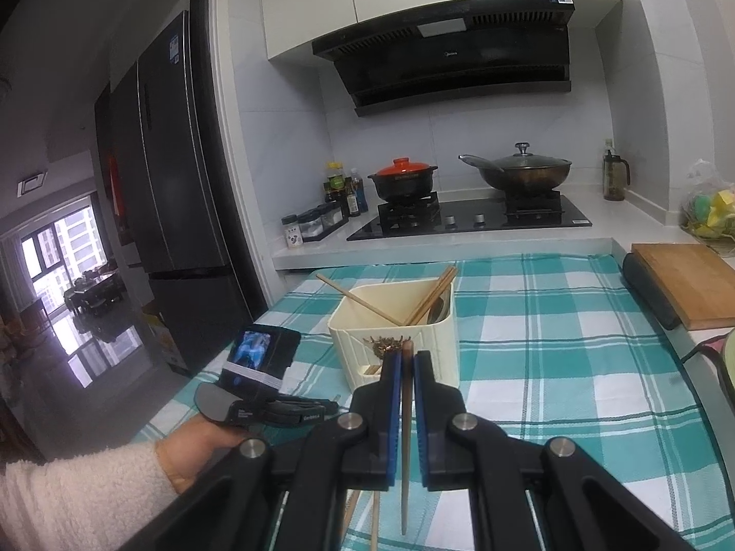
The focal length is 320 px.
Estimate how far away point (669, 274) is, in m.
0.405
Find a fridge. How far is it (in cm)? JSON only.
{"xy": [158, 150], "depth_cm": 89.7}
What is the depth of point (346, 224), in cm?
121.2
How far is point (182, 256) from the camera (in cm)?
107.5
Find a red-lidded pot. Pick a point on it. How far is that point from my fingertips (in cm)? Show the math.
Where the fingertips would meet: at (407, 361), depth: about 12.9 cm
Red-lidded pot: at (403, 182), depth: about 100.5 cm
Ahead = object depth - fingertip depth = 100.5 - 12.9 = 87.6 cm
Right of the fingertips: about -0.5 cm
Down from the fingertips: about -33.8 cm
Total distance = sqrt(ahead^2 + right^2 + down^2) = sqrt(87.6^2 + (-0.5)^2 + (-33.8)^2) = 93.9 cm
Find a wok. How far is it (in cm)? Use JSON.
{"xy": [526, 173], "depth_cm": 82.6}
